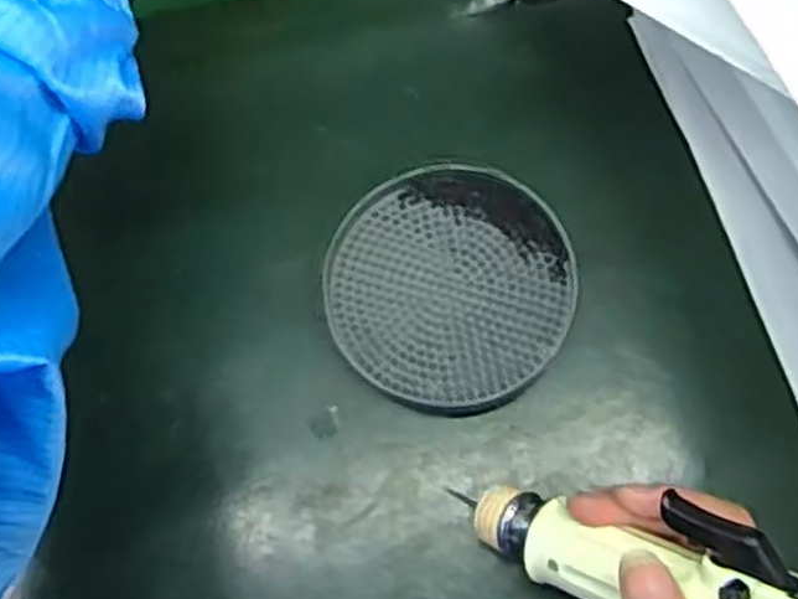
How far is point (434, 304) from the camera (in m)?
0.44
